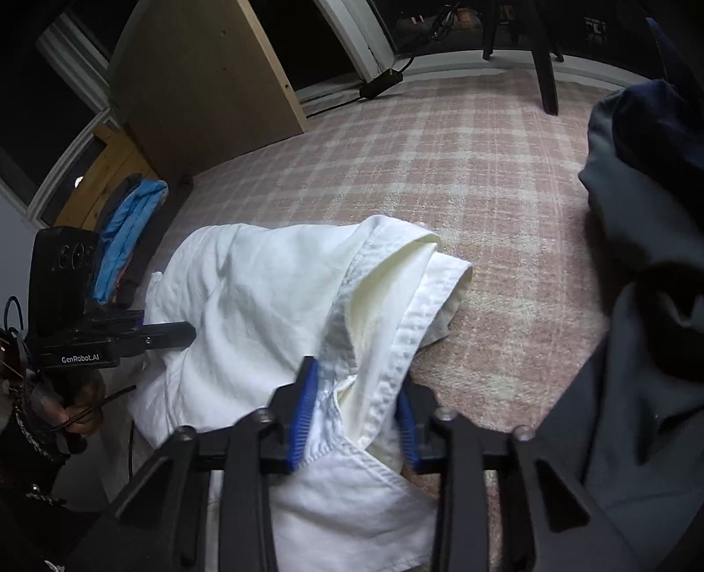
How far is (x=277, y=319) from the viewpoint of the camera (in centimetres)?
12.0

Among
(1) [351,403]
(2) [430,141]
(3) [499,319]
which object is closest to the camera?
(1) [351,403]

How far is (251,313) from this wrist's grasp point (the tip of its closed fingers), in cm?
5.8

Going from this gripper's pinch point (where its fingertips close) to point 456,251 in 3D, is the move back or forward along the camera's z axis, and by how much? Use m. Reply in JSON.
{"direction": "forward", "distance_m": 0.036}

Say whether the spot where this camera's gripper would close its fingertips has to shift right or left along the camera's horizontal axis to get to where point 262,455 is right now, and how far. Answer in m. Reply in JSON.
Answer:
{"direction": "left", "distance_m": 0.026}

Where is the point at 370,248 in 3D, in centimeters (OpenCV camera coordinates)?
(0.8, -2.0, 11.7)

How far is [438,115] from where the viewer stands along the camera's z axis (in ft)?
0.813

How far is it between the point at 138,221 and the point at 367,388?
46.9cm

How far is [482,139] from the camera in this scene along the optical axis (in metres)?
0.202

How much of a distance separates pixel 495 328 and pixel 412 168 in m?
0.162

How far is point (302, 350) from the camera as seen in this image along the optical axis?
11.3 cm

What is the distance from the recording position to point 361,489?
84mm

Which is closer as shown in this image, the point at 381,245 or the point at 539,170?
the point at 381,245

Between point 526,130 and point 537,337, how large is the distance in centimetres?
20.3

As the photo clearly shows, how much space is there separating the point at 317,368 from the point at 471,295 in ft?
0.321

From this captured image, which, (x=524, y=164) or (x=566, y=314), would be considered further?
(x=524, y=164)

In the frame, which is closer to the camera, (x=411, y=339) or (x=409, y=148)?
(x=411, y=339)

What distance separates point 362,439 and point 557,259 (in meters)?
0.148

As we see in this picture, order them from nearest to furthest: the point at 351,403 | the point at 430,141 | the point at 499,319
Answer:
the point at 351,403
the point at 499,319
the point at 430,141

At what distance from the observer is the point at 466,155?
201 mm

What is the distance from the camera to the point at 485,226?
6.41 inches

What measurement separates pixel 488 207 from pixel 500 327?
0.293 feet

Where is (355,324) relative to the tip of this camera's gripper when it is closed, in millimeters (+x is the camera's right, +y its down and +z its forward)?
(0, -25, -23)

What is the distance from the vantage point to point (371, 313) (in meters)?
0.108

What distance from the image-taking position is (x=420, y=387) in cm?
9.6

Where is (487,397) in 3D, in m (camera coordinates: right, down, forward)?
(0.069, 0.053, 0.118)

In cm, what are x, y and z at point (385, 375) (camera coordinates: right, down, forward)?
(1.3, 3.0, 9.8)
